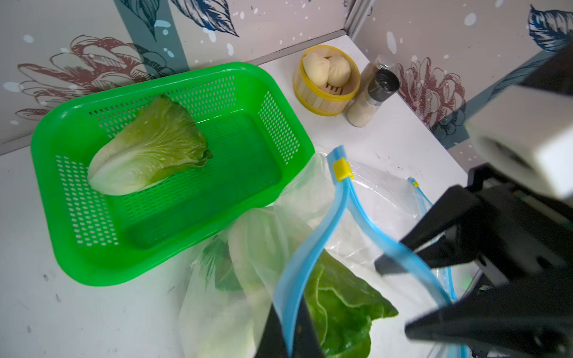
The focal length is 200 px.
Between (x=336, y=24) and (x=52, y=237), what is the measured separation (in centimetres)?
85.3

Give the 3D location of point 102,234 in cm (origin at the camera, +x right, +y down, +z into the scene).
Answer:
(-27.0, 8.2, 29.6)

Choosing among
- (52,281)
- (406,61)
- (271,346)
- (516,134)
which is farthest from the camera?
(406,61)

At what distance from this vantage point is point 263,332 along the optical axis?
0.215 ft

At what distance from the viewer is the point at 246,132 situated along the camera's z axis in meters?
0.46

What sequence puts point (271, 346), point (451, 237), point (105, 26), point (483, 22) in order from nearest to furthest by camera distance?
point (271, 346) → point (451, 237) → point (105, 26) → point (483, 22)

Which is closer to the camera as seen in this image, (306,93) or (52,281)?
(52,281)

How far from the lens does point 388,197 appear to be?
19.13 inches

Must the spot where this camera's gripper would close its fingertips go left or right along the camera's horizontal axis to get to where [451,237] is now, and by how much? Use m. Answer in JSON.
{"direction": "right", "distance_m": 0.124}

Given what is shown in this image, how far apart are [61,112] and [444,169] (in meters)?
0.82

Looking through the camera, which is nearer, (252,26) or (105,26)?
(105,26)

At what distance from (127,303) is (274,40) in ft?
2.13

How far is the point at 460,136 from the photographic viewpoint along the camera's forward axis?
615mm

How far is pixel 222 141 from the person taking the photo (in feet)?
1.43

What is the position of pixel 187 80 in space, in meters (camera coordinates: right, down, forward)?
(-0.176, -0.159, 0.361)

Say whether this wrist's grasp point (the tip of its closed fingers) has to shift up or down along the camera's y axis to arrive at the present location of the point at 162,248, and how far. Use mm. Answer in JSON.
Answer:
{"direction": "down", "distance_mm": 40}

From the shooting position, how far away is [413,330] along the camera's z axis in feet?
0.38

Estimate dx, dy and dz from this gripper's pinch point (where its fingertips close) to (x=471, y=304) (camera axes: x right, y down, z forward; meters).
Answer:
(0.097, 0.013, 0.009)

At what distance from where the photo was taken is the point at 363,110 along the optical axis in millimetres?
493

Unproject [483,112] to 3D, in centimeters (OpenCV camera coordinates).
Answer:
(9.6, -2.8, 9.7)

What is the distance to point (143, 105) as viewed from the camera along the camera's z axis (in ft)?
1.14

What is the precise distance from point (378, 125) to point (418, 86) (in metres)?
0.23

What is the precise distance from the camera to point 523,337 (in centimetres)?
10.7

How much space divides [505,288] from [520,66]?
2.062ft

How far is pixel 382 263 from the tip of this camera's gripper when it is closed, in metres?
0.09

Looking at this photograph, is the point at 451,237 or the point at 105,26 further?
the point at 105,26

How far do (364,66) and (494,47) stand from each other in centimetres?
29.8
